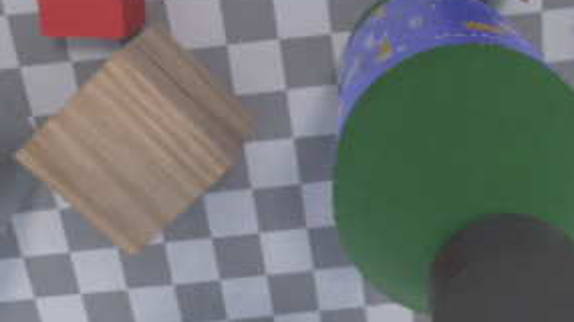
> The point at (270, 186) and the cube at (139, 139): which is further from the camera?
The point at (270, 186).
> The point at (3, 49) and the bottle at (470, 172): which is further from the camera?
The point at (3, 49).
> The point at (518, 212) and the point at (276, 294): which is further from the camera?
The point at (276, 294).
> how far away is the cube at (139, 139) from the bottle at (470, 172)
~137 millimeters.
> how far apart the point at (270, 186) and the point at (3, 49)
~115 millimeters.
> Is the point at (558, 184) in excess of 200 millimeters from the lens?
No.
